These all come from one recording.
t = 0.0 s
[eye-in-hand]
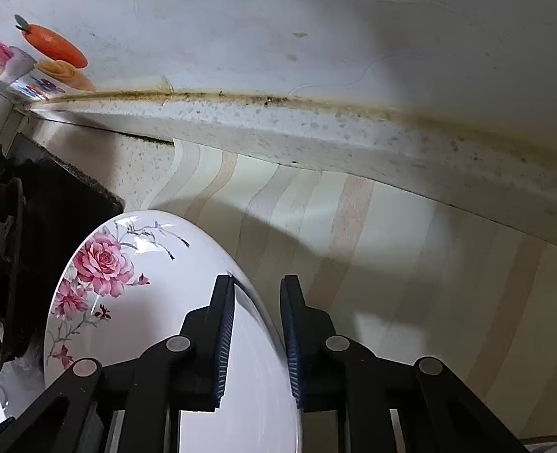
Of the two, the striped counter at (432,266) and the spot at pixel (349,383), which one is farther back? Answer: The striped counter at (432,266)
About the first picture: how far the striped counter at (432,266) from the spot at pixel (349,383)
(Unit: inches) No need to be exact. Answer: Roughly 3 inches
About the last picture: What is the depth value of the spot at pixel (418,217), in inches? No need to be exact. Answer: Roughly 5 inches
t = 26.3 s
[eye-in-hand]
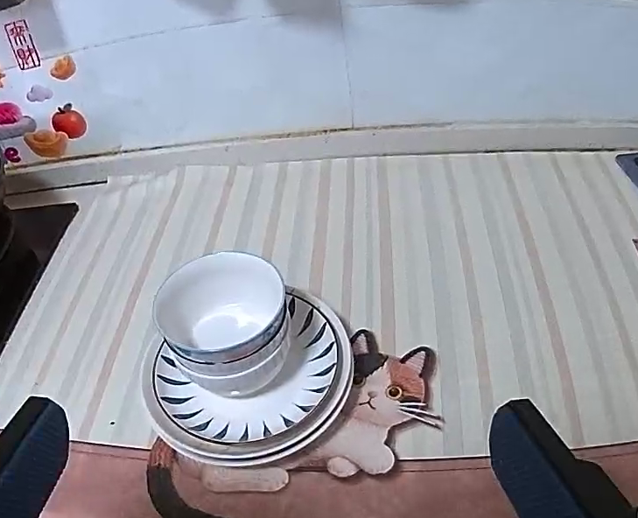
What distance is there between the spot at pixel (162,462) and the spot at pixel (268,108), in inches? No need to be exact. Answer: Roughly 20 inches
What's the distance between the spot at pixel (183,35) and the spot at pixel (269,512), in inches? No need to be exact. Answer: Roughly 24 inches
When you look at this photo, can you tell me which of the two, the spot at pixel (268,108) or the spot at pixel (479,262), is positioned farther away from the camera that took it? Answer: The spot at pixel (268,108)
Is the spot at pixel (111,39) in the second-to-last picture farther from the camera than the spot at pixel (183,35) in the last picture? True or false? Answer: False
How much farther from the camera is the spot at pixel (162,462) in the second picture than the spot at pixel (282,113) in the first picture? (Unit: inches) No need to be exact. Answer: 14 inches
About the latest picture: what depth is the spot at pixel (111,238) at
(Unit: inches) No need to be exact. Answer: Roughly 29 inches
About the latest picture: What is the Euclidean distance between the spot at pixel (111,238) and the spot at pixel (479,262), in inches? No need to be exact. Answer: Roughly 20 inches
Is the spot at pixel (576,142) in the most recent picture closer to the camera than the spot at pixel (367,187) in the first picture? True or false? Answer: False
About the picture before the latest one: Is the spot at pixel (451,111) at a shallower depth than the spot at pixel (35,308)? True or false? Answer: True
